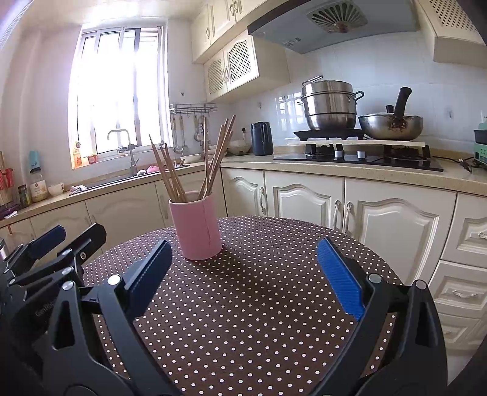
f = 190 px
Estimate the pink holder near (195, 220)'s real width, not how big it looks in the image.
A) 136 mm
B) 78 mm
B
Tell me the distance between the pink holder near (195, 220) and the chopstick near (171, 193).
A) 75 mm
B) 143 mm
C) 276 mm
A
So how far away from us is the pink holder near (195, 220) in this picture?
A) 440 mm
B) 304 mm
B
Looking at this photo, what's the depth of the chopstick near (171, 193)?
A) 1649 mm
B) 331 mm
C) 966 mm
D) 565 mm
B
